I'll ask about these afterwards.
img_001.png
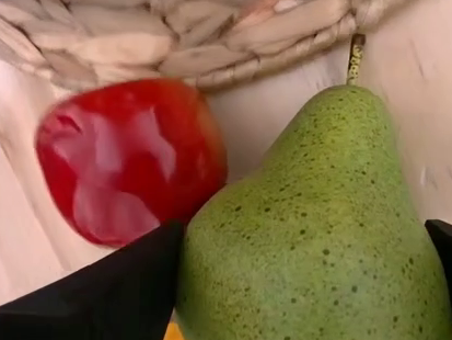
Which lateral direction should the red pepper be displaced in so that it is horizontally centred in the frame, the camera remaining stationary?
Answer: Right
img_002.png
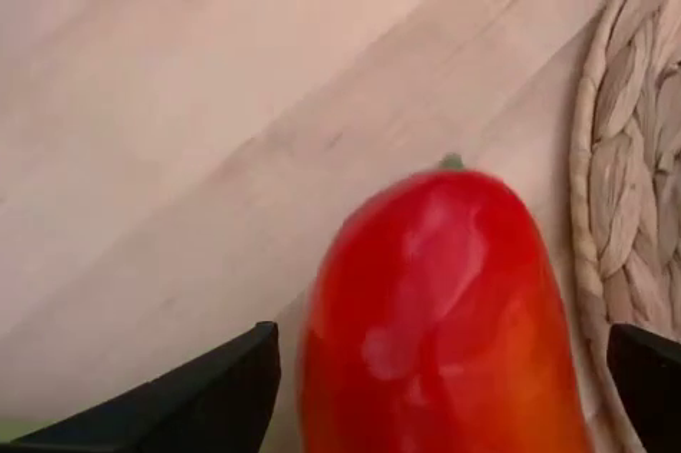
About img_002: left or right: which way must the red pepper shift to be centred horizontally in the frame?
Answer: Left
